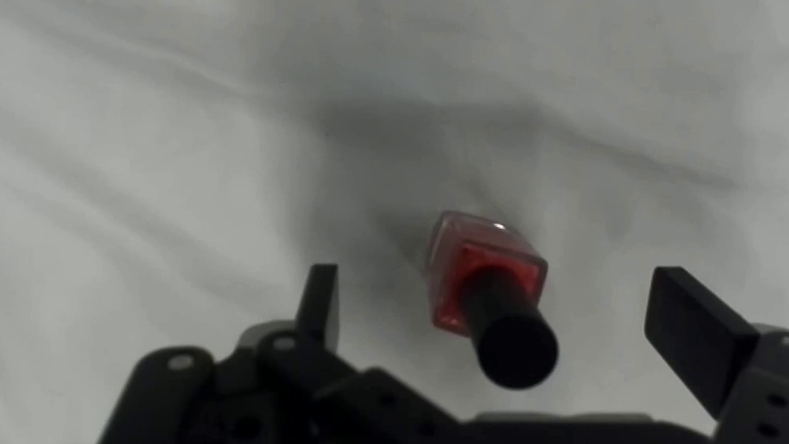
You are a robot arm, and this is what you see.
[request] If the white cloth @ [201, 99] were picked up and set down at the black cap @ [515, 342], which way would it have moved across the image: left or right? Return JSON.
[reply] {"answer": "right"}
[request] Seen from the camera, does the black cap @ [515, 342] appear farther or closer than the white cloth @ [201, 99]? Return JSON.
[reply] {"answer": "closer"}
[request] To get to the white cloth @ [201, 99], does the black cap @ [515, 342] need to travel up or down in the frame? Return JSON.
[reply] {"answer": "up"}
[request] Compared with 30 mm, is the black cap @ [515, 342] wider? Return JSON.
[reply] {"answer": false}
